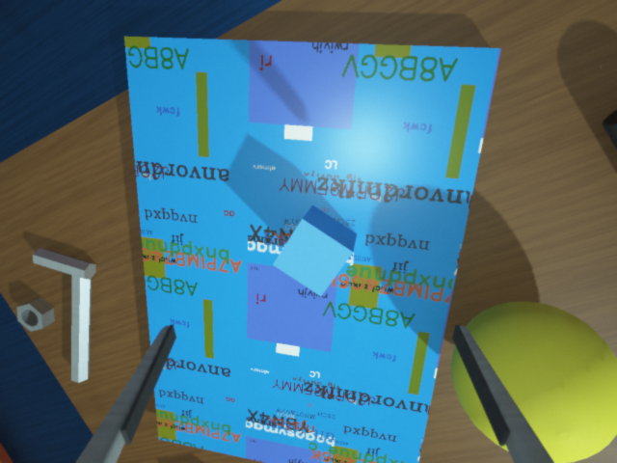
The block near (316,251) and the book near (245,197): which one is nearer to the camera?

block

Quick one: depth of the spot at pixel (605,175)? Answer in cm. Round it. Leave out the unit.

14

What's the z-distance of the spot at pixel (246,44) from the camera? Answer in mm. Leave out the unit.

144

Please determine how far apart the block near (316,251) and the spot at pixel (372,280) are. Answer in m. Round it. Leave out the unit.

0.04

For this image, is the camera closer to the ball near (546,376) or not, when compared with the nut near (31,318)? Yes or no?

yes

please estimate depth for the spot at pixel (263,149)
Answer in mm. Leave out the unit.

155

